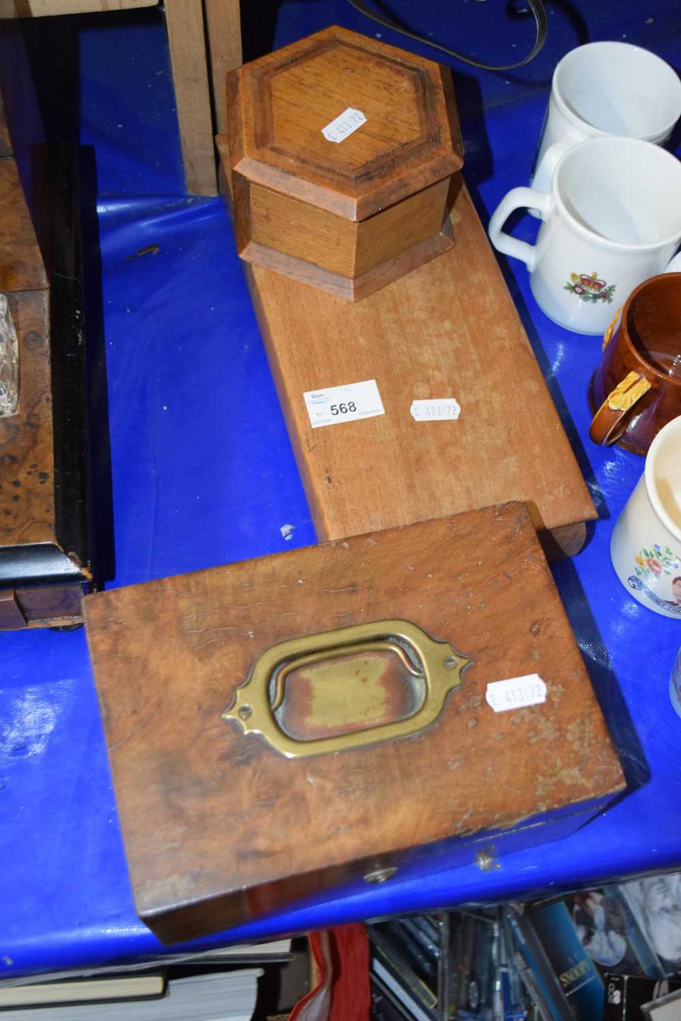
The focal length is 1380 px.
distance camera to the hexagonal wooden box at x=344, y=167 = 79cm
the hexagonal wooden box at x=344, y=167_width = 14cm
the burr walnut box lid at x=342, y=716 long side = 25cm
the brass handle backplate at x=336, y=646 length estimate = 13cm
